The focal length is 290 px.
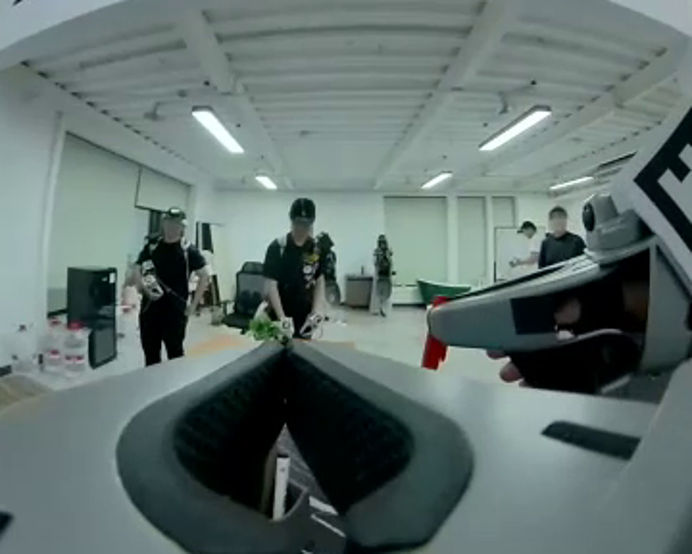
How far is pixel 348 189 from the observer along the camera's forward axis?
541.7cm

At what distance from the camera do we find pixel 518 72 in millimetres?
2115

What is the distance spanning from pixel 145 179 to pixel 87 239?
5.023 feet

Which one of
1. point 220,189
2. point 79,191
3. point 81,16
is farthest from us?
point 220,189

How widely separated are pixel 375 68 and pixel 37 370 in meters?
4.330

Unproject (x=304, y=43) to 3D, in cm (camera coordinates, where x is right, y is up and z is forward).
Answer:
(-24.7, 175.8, 172.8)

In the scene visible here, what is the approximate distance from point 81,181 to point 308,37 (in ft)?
10.340

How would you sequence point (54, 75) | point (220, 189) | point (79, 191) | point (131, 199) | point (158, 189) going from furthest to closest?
point (220, 189)
point (158, 189)
point (131, 199)
point (79, 191)
point (54, 75)

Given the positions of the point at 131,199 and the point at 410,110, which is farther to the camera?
the point at 131,199

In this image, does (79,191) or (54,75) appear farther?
(79,191)

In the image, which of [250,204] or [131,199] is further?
[250,204]

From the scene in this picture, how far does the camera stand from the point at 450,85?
2.249 meters

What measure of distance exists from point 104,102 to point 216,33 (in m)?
1.962

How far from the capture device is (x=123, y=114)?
250.5cm

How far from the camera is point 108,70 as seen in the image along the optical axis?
161.4cm

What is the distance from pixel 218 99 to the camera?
240.9cm

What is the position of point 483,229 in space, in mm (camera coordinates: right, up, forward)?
(2645, 806, 5452)

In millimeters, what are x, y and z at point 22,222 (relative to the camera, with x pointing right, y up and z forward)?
(-3051, 324, 1699)

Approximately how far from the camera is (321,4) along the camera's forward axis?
1361 mm

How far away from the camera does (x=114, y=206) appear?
3160 mm

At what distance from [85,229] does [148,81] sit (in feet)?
6.799

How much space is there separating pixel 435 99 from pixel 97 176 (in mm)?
4188

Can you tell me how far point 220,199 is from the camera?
516.7cm
